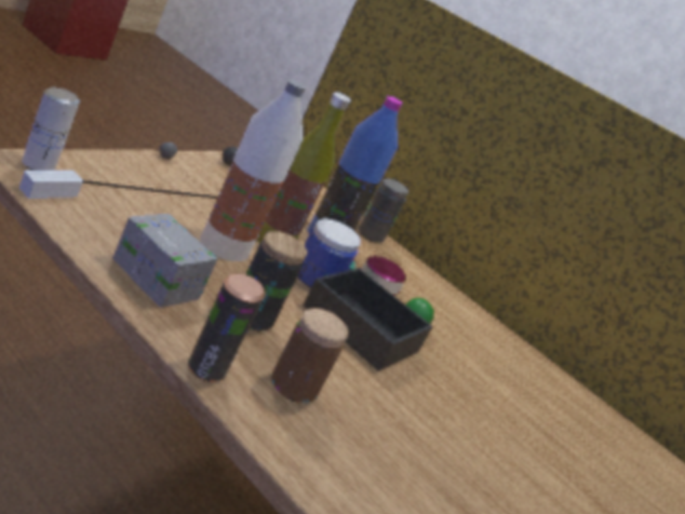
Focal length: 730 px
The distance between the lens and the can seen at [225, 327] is 91.3 cm.
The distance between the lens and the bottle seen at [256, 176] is 116.1 cm.
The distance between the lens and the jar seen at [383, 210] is 151.3 cm.
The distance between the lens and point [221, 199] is 120.0 cm.
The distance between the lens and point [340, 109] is 123.2 cm.
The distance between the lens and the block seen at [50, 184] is 114.2 cm.
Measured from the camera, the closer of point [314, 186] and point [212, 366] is point [212, 366].
